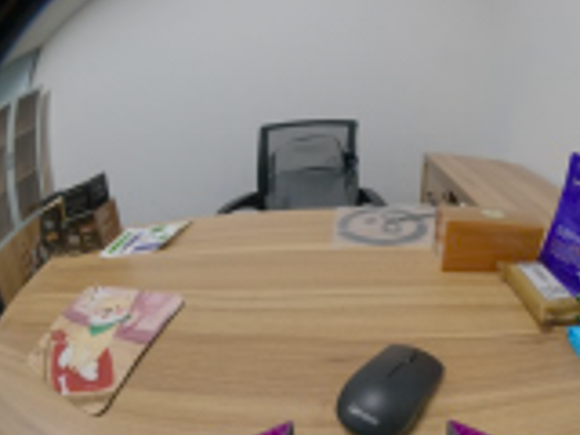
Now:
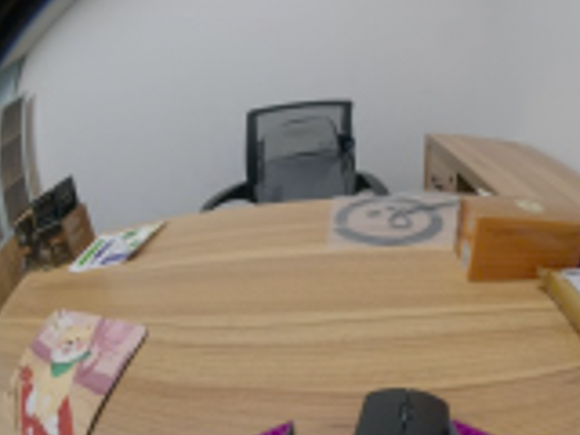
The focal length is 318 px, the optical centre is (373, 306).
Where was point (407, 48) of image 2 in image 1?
[410, 71]
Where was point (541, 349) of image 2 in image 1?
[495, 320]
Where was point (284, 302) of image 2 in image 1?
[298, 282]
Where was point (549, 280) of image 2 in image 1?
[507, 271]
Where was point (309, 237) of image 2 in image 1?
[317, 237]
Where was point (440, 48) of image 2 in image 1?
[440, 71]
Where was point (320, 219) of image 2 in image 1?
[326, 224]
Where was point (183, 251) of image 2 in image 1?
[210, 244]
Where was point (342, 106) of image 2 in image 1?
[347, 126]
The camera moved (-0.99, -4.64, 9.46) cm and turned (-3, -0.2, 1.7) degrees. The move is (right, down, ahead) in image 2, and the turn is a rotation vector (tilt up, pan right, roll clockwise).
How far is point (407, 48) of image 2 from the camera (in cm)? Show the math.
Same point in image 1: (410, 71)
Lens distortion: too large to triangulate
Estimated depth ≈ 113.5 cm
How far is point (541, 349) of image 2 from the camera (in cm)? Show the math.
Same point in image 1: (495, 320)
Lens distortion: too large to triangulate
Estimated depth ≈ 25.8 cm
